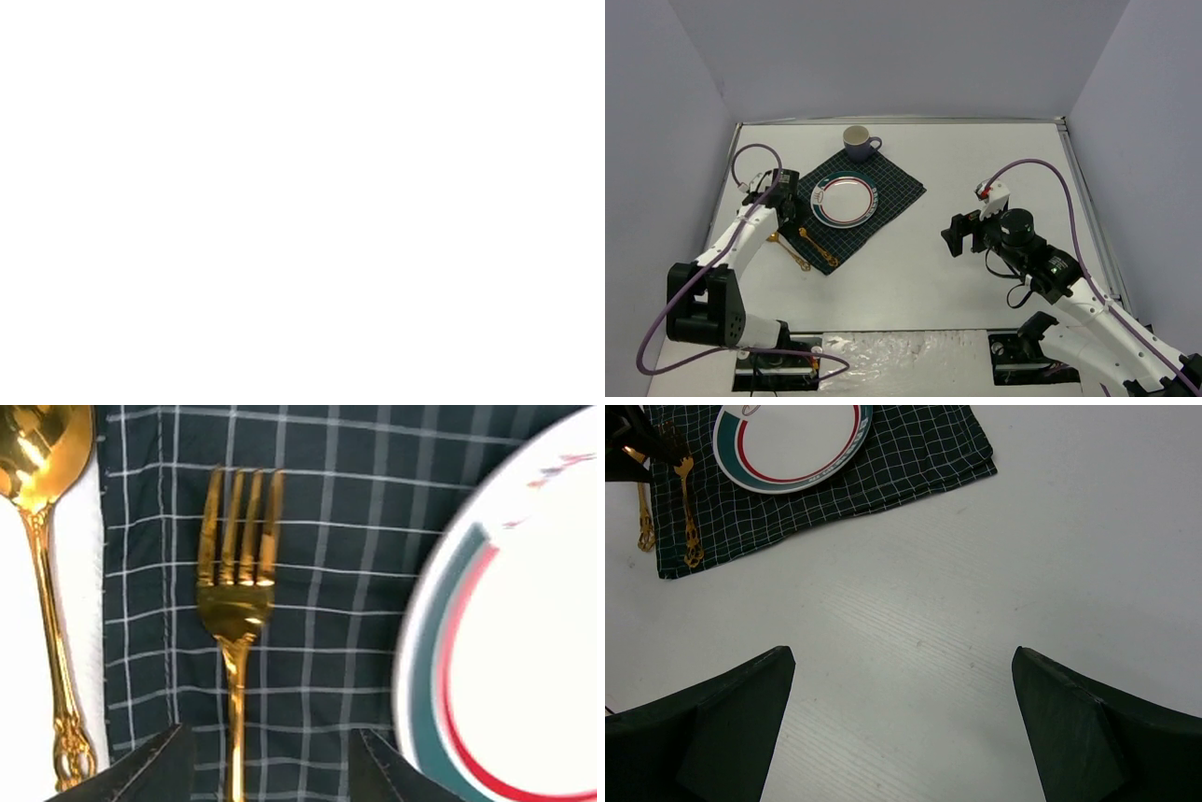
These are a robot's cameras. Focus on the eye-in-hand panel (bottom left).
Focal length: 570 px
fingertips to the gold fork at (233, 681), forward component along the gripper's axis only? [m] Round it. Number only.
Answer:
0.05
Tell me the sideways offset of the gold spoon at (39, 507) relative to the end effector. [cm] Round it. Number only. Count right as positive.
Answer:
-7
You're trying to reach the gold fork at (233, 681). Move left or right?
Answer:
left
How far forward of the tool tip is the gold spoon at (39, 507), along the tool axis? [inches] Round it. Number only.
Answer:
3
